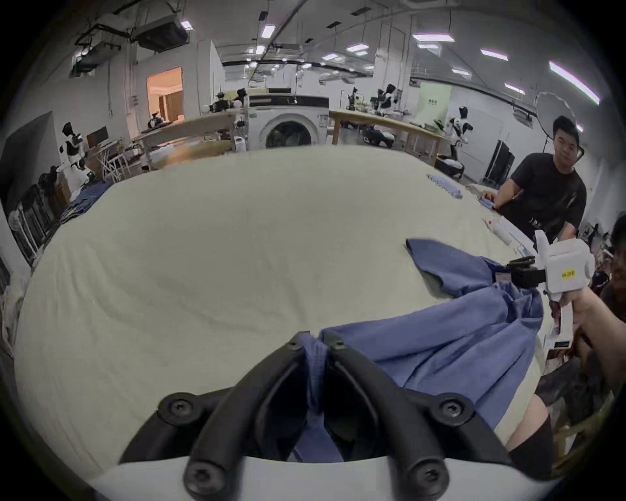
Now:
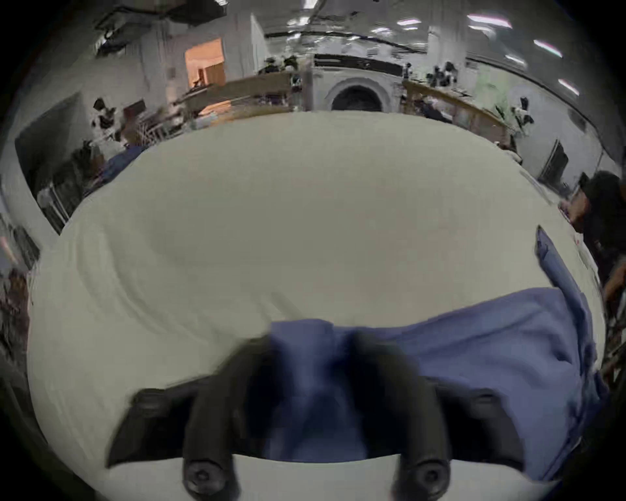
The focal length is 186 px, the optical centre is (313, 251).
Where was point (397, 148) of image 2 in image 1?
[282, 179]
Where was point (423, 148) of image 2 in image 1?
[307, 175]
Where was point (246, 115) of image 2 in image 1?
[196, 150]
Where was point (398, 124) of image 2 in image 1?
[303, 156]
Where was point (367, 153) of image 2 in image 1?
[255, 187]
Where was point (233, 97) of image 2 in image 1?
[184, 135]
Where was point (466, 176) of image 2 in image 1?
[335, 190]
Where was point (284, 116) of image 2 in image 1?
[215, 159]
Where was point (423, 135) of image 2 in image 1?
[319, 163]
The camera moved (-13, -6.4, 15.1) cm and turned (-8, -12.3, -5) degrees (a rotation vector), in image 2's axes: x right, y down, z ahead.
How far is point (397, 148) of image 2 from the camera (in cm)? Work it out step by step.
Match in image 1: (282, 179)
Lens distortion: too large to triangulate
Depth ≈ 30.5 cm
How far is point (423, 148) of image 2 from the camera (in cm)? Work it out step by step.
Match in image 1: (307, 175)
Lens distortion: too large to triangulate
Depth ≈ 32.3 cm
